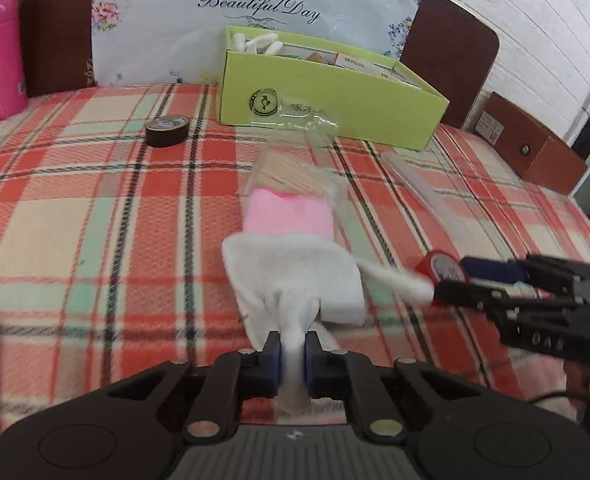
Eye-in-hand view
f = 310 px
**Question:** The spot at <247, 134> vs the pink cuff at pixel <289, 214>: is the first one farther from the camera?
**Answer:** yes

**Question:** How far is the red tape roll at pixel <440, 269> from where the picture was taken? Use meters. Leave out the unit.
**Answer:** 0.225

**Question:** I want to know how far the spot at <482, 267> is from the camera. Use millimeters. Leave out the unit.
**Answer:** 231

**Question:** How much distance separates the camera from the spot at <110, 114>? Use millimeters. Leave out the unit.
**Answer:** 301

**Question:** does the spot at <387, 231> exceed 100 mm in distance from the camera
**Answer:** yes

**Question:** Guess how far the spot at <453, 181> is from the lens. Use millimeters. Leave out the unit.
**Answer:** 384

